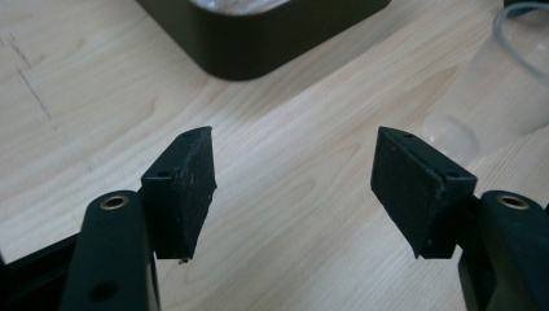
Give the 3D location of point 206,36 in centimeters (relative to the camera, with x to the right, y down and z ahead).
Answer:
(-4.9, -8.6, 20.4)

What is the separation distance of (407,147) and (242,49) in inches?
6.19

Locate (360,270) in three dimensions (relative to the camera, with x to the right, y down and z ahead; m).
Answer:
(0.054, 0.072, 0.176)

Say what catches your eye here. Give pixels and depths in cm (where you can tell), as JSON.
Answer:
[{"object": "clear cup", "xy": [499, 84]}, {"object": "dark tray", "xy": [259, 44], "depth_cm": 21.1}]

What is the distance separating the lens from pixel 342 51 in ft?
0.88

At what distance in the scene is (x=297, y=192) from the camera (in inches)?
7.76

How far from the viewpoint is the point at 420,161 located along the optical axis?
0.268ft

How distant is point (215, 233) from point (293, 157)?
0.08 m

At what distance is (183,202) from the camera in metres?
0.08

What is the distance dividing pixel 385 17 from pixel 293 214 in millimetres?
243

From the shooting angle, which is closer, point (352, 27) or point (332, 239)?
point (332, 239)

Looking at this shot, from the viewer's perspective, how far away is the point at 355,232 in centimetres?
18.7

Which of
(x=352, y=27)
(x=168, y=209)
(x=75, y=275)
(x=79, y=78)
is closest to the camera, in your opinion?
(x=75, y=275)

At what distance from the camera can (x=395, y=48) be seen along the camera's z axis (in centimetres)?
27.8

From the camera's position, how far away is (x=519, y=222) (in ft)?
0.20

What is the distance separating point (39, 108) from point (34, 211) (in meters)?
0.08

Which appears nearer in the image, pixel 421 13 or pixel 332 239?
pixel 332 239

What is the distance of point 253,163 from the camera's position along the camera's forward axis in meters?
0.20
